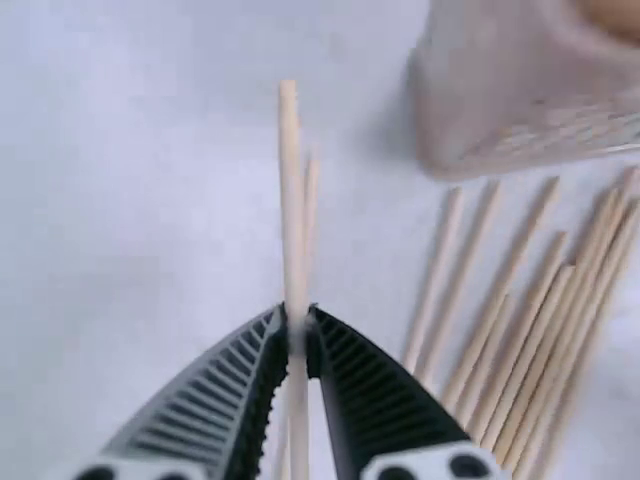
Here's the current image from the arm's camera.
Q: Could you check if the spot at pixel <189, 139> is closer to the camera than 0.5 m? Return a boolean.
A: True
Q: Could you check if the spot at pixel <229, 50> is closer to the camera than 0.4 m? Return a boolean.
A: True
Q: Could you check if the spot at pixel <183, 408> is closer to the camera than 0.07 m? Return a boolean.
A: False
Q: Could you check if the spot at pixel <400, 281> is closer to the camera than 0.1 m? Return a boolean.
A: False
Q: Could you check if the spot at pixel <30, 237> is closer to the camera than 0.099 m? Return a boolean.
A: False
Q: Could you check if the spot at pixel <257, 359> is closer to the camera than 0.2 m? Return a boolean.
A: True
